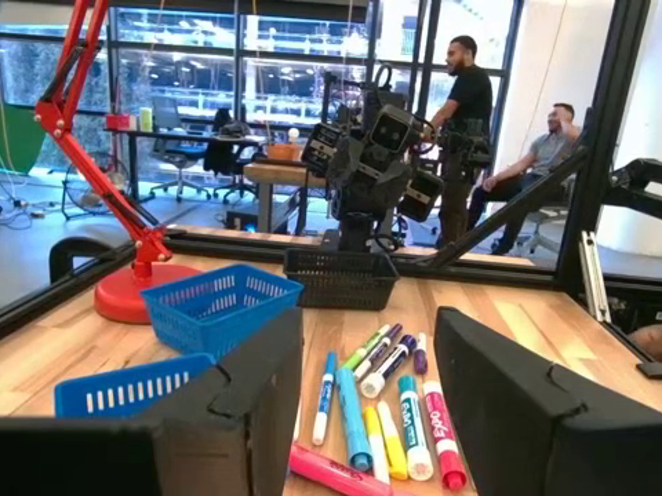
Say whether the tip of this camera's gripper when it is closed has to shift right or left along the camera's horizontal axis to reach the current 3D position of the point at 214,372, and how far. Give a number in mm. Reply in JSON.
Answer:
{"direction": "left", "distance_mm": 29}

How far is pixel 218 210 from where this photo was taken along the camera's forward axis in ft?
12.486

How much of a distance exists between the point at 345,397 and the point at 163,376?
0.509 ft

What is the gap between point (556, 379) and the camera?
2.72 inches

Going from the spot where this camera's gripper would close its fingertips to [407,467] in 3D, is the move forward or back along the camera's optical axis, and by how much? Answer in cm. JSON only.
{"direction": "forward", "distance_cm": 21.6}

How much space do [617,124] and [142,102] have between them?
3964 mm

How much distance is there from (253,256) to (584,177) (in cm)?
55.1

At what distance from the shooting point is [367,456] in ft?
1.076

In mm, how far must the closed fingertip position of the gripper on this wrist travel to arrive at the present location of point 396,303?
547

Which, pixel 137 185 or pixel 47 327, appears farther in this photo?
pixel 137 185

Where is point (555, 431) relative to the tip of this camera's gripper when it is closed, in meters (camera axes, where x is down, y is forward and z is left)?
(0.005, -0.050, -0.020)

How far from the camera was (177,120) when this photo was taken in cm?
383.7

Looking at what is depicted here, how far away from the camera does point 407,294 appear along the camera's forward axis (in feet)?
2.250

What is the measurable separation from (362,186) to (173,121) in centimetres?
366.6

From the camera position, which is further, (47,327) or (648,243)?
(648,243)

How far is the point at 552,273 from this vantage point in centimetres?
76.3

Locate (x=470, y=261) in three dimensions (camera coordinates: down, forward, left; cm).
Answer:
(2.4, 79.7, -25.0)

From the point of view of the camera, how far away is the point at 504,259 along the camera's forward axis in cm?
83.4

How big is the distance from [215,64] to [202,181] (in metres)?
0.999

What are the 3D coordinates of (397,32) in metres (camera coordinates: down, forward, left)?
(-1.776, 3.678, -0.551)

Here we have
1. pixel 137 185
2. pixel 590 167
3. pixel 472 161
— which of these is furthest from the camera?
pixel 137 185

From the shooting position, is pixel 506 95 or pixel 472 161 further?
pixel 506 95

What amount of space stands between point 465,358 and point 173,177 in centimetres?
425.6

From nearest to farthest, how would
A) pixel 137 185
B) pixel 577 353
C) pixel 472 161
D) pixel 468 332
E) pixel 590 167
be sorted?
pixel 468 332 → pixel 577 353 → pixel 590 167 → pixel 472 161 → pixel 137 185

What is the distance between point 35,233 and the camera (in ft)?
11.258

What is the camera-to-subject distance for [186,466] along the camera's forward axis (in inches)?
1.58

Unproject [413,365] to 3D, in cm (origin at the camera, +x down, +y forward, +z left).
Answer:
(12.8, 48.3, -8.9)
